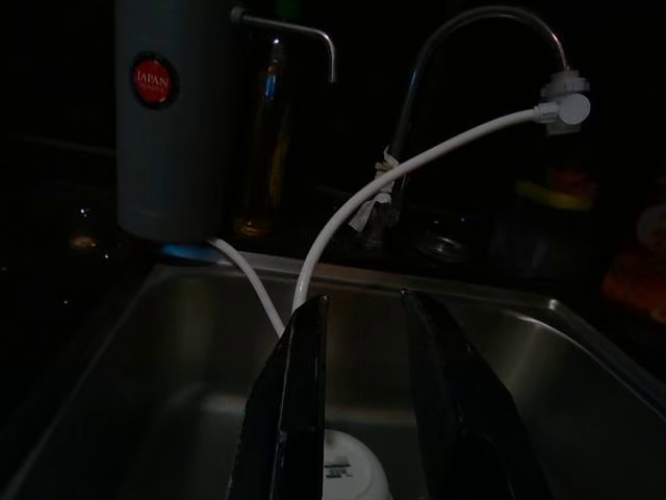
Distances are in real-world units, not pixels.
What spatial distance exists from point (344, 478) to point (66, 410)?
0.30 metres

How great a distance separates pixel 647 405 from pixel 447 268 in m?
0.25

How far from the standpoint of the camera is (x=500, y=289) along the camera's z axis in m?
0.56

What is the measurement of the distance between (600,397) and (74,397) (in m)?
0.51

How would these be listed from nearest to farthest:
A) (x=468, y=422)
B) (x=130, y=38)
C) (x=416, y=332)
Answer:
(x=468, y=422) → (x=416, y=332) → (x=130, y=38)

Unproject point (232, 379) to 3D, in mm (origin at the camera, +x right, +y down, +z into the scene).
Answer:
(-130, 173, 524)

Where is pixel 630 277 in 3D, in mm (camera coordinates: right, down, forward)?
(378, 46, 538)

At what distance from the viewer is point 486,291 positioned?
1.822 ft

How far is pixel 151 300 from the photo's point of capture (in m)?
0.42

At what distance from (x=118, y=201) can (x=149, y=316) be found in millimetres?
131

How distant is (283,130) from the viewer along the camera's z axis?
0.48 metres

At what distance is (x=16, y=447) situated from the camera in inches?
8.68

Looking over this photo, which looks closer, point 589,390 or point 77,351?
point 77,351

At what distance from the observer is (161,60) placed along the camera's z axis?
1.226ft

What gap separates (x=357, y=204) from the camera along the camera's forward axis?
0.41 meters

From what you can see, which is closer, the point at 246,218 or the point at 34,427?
the point at 34,427

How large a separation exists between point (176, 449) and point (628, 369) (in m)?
0.51

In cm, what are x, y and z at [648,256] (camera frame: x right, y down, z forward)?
(39.1, 1.9, 52.3)

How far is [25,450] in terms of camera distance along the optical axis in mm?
226

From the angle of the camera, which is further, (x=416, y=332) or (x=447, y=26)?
(x=447, y=26)

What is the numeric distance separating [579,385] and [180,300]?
0.46 meters

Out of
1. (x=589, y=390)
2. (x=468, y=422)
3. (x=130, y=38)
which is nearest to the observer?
(x=468, y=422)

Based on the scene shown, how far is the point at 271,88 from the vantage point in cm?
46.0
